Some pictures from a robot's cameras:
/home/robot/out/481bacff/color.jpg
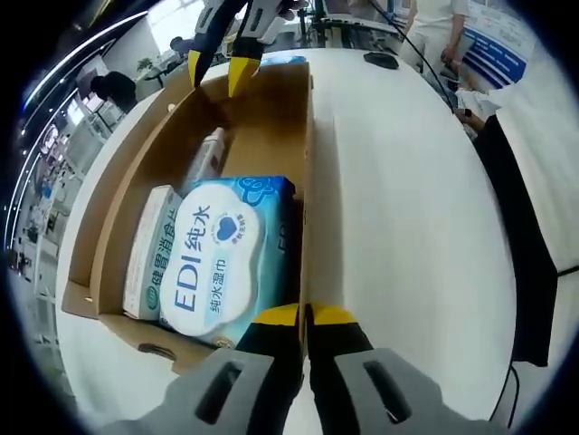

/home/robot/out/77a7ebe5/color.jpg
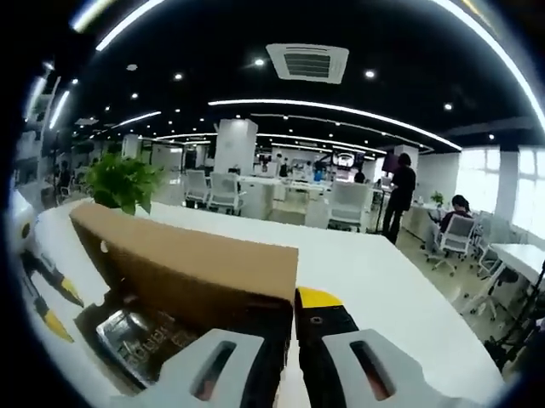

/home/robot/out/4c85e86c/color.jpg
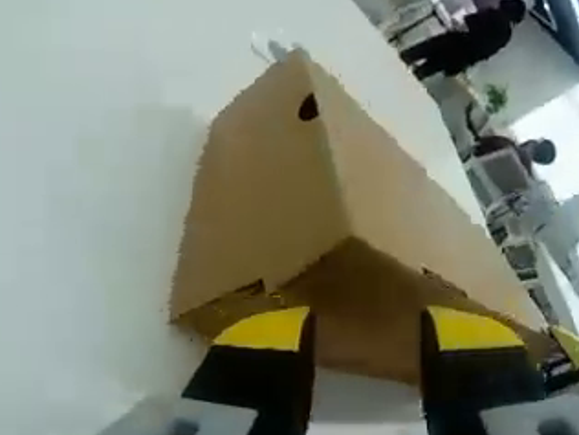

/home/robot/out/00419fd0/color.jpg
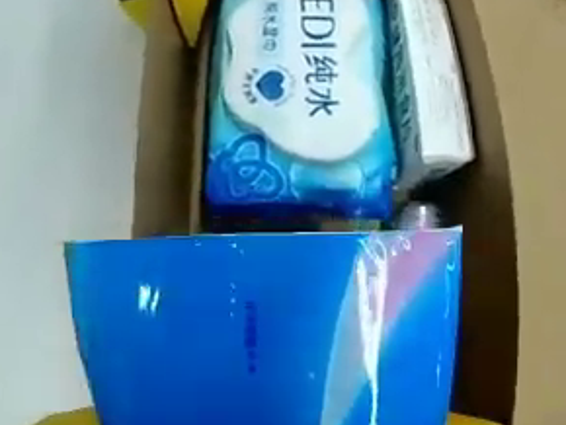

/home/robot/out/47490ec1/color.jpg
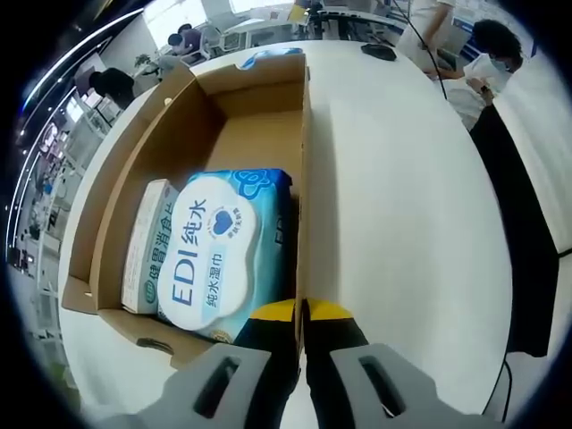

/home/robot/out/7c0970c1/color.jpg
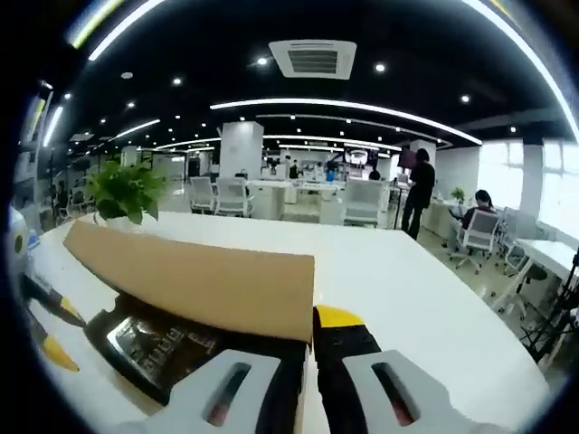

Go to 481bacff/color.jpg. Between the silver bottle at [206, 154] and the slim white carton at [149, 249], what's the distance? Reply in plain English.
Best guess: 13.0 centimeters.
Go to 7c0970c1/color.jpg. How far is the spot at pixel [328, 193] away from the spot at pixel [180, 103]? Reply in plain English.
Somewhere around 384.2 centimeters.
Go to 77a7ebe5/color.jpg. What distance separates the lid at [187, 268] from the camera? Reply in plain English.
About 12.4 centimeters.
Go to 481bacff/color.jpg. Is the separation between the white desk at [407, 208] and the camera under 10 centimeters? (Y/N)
N
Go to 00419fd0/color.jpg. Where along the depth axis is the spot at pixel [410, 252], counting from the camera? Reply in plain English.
It's 8.3 centimeters away.
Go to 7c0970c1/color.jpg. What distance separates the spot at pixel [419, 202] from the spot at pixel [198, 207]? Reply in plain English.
That's roughly 356.3 centimeters.
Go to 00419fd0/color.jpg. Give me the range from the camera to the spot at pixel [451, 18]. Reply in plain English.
Somewhere near 19.1 centimeters.
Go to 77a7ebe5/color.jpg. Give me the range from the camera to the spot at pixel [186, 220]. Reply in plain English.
That's 80.1 centimeters.
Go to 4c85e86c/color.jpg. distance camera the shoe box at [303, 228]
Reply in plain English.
13.6 centimeters or so.
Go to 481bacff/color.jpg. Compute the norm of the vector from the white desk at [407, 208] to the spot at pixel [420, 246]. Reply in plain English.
About 4.1 centimeters, straight-line.
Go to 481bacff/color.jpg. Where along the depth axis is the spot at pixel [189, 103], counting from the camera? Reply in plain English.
Somewhere near 17.6 centimeters.
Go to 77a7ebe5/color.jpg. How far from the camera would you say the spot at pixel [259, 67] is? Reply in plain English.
Maybe 227.7 centimeters.
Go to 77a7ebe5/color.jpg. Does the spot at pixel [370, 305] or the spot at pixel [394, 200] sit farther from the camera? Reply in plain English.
My answer is the spot at pixel [394, 200].
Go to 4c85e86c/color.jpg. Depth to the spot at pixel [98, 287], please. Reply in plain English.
Maybe 16.5 centimeters.
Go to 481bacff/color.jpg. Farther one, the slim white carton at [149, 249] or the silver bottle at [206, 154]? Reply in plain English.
Farther: the silver bottle
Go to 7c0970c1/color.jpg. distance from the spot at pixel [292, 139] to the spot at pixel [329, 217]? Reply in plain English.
I'd say 338.0 centimeters.
